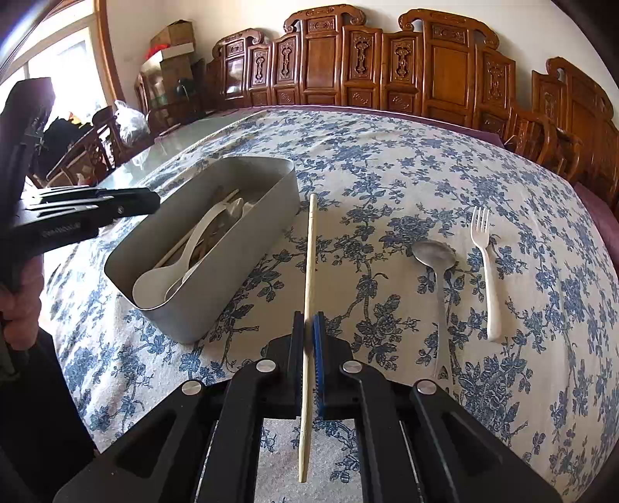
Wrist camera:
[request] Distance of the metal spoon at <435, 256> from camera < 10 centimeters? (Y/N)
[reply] N
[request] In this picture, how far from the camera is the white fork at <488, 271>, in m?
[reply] 0.175 meters
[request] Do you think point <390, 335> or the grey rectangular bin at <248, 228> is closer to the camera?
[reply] Point <390, 335>
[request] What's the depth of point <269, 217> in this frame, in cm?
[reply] 21.4 centimeters
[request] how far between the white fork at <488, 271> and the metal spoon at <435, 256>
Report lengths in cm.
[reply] 5.6 centimeters
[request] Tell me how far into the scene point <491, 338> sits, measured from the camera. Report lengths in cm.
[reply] 13.8 centimeters
